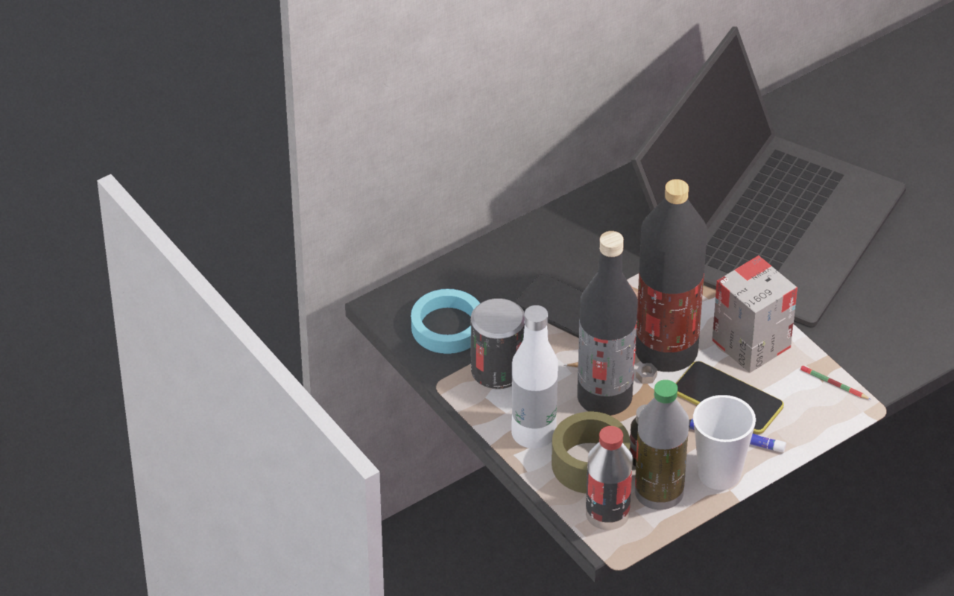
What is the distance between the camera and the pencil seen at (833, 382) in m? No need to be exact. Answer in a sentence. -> The range from the camera to the pencil seen at (833, 382) is 4.2m.
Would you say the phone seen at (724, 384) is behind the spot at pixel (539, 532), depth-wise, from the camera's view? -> No
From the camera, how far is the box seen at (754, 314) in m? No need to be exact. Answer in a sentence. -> The box seen at (754, 314) has a depth from the camera of 4.2m.
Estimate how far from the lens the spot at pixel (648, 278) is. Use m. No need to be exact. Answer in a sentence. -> Seen from the camera, the spot at pixel (648, 278) lies at a depth of 4.2m.
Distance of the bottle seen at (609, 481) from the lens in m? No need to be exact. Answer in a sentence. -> From where the picture was taken, the bottle seen at (609, 481) is about 4.0m away.
